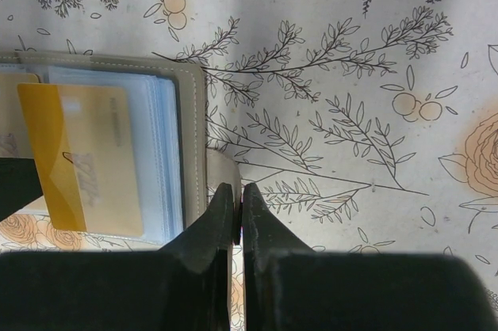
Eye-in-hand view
<question>how far till the fingertips are even with the holder at pixel (191, 137)
I need it in inches. Reply in plain English.</question>
<answer>Approx. 1.1 in.</answer>
<question>The holder at pixel (191, 137) is on the left or the right of the end effector? Reply in plain English.</question>
<answer>Left, no doubt.</answer>
